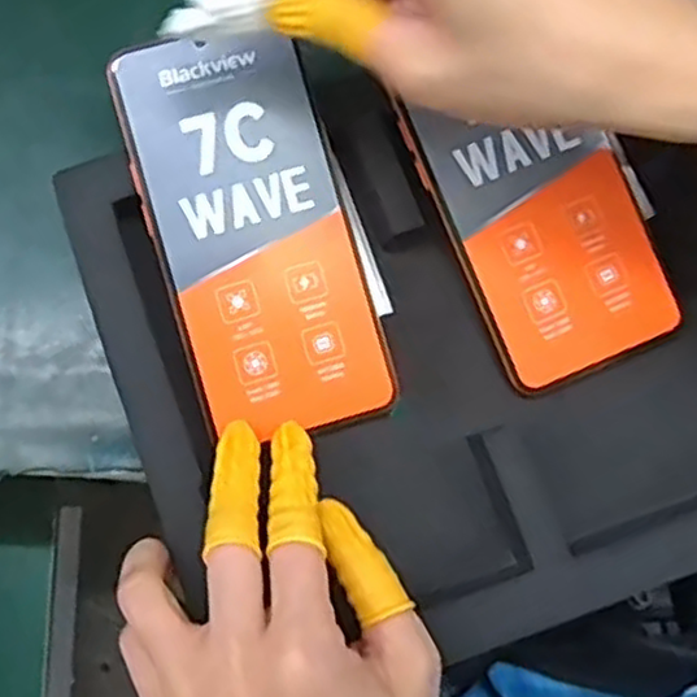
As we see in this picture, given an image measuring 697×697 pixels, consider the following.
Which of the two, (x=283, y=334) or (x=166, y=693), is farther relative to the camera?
(x=283, y=334)

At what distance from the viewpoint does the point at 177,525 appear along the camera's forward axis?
316 mm

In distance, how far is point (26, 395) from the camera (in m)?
0.340

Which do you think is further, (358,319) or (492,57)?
(358,319)

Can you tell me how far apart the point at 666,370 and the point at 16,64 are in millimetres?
310

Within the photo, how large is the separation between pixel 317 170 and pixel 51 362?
134 millimetres

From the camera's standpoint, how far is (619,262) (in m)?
0.358

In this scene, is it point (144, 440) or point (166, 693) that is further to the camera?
point (144, 440)

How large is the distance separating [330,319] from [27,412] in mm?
127

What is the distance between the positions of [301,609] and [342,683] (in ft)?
0.079

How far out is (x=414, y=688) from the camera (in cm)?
29.4

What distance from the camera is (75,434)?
1.119ft

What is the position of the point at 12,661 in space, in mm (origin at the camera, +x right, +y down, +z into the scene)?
(-208, 192, 533)

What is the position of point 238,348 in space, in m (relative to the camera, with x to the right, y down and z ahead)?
(-0.043, 0.000, 0.332)

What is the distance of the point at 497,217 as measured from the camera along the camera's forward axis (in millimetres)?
348

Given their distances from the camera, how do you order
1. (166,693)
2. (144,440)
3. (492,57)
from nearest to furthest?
(492,57) < (166,693) < (144,440)

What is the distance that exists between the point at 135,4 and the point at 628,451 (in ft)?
0.952

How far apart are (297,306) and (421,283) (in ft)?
0.189

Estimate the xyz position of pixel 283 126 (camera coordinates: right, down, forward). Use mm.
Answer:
(-25, -87, 329)

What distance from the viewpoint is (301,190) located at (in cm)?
33.3

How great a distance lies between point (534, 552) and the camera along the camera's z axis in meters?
0.334

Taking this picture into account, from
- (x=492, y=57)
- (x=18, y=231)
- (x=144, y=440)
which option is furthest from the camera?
(x=18, y=231)

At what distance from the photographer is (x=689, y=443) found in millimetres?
371
